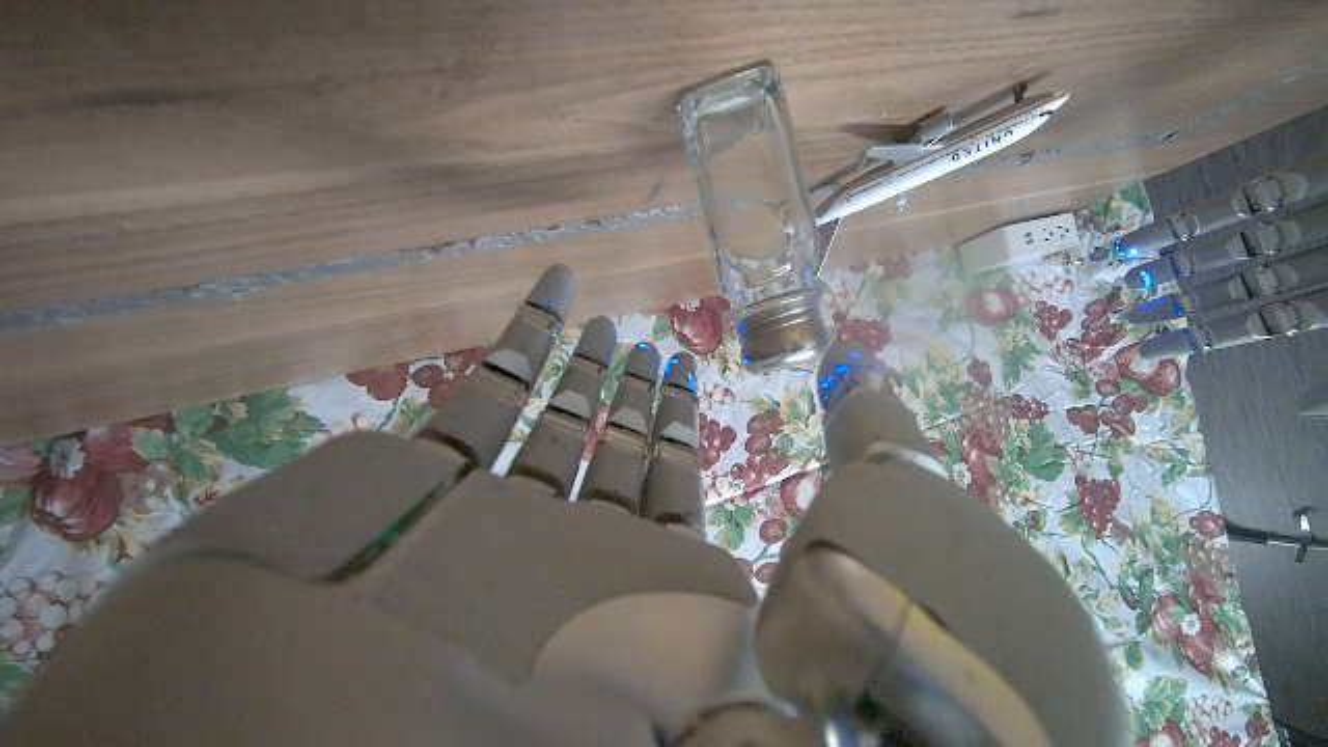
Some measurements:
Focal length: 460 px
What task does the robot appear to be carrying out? The robot appears to be reaching to grasp a clear glass container.
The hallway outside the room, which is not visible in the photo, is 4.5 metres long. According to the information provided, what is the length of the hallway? The hallway is 4.5 metres long.
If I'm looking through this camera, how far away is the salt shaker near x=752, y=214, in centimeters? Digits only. 16.6
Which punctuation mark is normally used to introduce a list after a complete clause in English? A colon is normally used to introduce a list after a complete clause.
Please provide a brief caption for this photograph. Robotic hand near a glass jar
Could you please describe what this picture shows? A robotic hand is held open near a clear glass container with a metallic lid, with a model airplane, a power outlet strip, a second robotic hand and a fruit-patterned cloth also in view.
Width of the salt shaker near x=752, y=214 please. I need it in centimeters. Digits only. 3.8
